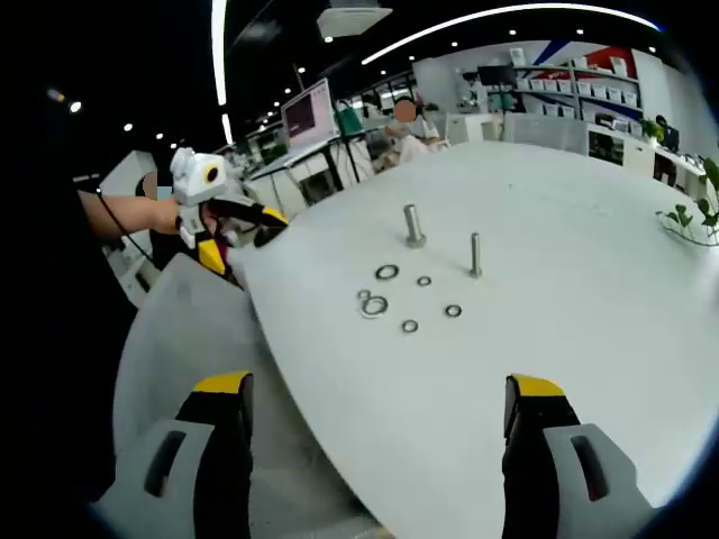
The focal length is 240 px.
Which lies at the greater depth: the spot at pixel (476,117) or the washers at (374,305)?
the spot at pixel (476,117)
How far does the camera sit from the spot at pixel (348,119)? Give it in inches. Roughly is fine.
65 inches
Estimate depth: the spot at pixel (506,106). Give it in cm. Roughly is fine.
234 centimeters
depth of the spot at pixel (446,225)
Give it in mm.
398 millimeters
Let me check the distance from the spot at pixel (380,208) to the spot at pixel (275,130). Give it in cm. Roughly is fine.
458 centimeters
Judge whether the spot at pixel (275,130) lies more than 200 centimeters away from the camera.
yes
